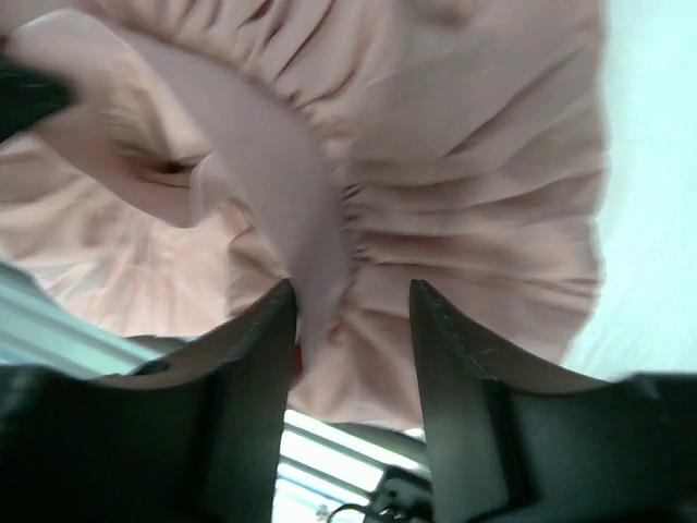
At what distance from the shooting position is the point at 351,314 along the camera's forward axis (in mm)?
241

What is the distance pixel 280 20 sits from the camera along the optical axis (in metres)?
0.215

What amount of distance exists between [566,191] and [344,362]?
153 mm

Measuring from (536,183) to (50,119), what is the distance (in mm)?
249

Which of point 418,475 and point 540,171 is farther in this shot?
point 418,475

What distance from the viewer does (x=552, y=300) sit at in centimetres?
25.0

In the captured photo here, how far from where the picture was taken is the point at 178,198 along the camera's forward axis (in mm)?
247

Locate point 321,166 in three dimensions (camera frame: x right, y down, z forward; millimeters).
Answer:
(-15, -51, 225)

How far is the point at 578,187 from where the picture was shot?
0.762 feet

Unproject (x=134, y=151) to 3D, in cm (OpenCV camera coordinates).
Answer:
(-12.4, -6.5, 24.6)

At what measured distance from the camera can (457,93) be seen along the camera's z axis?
21.1cm

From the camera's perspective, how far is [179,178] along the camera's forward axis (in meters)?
0.250

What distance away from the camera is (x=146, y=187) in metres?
0.245

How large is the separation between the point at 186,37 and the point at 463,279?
197mm

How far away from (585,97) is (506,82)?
0.139 feet

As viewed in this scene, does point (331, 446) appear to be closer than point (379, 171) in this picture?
No
